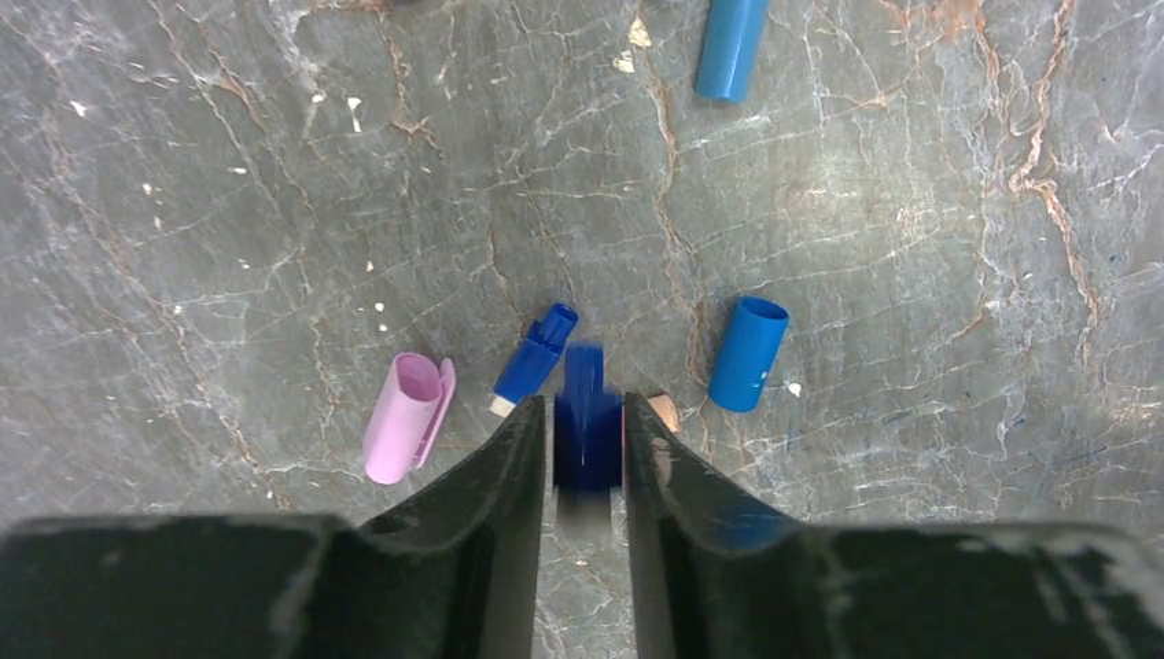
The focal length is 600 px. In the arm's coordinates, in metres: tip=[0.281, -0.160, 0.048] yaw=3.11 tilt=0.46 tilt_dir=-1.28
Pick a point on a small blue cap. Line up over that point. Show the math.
Small blue cap: pixel (531, 364)
Spot straight below the gripper: (583, 405)
Gap right in the picture: about -0.019 m
Gap up in the picture: about -0.004 m
Picture right, in the arm's axes = (cos(yaw), sin(yaw)) = (cos(3.11), sin(3.11)) = (-1.000, 0.032)
Picture up, in the arm's axes = (-sin(yaw), cos(yaw)) = (-0.032, -1.000)
Move = gap right * picture right + gap up * picture up = -0.019 * (-1.000, 0.032) + (-0.004) * (-0.032, -1.000) = (0.019, 0.003) m
New position = tip + move = (0.281, -0.160) + (0.019, 0.003) = (0.300, -0.157) m
Length of the move = sqrt(0.019^2 + 0.003^2) = 0.019 m
Lined up already (within 0.02 m)? 0.019 < 0.02, so yes
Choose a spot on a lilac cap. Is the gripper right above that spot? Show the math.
Lilac cap: pixel (409, 411)
Spot straight below the gripper: (583, 405)
Gap right in the picture: about -0.055 m
Gap up in the picture: about -0.017 m
Picture right, in the arm's axes = (cos(yaw), sin(yaw)) = (cos(3.11), sin(3.11)) = (-1.000, 0.032)
Picture up, in the arm's axes = (-sin(yaw), cos(yaw)) = (-0.032, -1.000)
Move = gap right * picture right + gap up * picture up = -0.055 * (-1.000, 0.032) + (-0.017) * (-0.032, -1.000) = (0.056, 0.015) m
New position = tip + move = (0.281, -0.160) + (0.056, 0.015) = (0.337, -0.145) m
Length of the move = sqrt(0.056^2 + 0.015^2) = 0.058 m
Lined up (within 0.02 m)? 0.058 >= 0.02, so no
